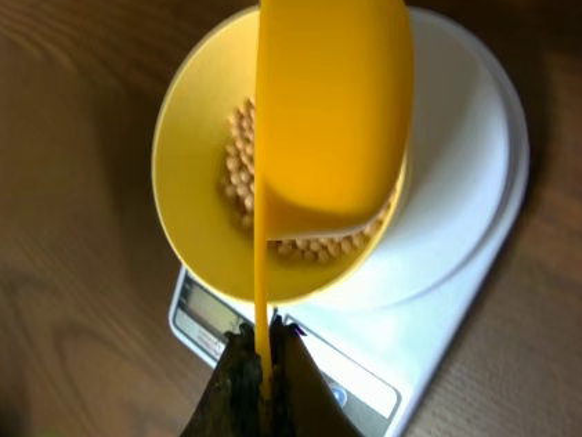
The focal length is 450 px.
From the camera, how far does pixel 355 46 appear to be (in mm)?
97

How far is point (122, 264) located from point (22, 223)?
0.15 metres

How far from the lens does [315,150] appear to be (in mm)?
95

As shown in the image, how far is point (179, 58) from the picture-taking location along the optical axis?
315 mm

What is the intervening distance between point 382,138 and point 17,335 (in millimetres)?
435

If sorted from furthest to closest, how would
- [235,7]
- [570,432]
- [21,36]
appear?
[21,36]
[235,7]
[570,432]

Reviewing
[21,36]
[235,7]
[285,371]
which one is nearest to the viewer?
[285,371]

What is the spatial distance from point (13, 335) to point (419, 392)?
384 millimetres

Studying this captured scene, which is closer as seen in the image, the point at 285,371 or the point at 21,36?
the point at 285,371

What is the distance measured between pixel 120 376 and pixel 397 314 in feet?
0.76

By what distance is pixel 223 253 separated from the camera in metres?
0.21

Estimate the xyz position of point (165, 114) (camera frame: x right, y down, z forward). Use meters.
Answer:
(-0.059, -0.049, 0.205)

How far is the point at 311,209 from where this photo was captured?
9.8 cm

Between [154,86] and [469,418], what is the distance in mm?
288

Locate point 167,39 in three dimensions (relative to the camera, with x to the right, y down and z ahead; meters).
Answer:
(-0.091, -0.132, 0.321)

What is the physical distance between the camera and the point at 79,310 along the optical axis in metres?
0.36

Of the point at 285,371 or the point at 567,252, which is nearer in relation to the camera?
the point at 285,371

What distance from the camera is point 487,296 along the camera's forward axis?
21.7 centimetres

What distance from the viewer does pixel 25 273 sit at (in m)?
0.40

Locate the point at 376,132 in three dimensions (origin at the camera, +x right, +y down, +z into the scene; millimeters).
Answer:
(18, -19, 99)

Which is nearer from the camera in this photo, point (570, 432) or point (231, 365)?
point (231, 365)

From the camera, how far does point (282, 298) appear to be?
6.88 inches

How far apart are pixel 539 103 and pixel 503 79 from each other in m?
0.03
